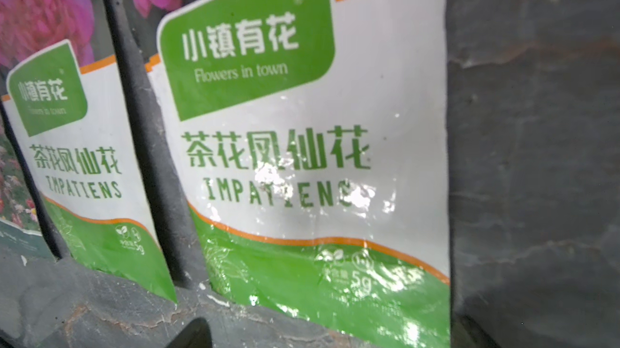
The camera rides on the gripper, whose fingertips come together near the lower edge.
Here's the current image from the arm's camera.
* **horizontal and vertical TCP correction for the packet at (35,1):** 0.123 metres to the left; 0.081 metres up
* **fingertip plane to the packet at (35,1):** 0.078 metres
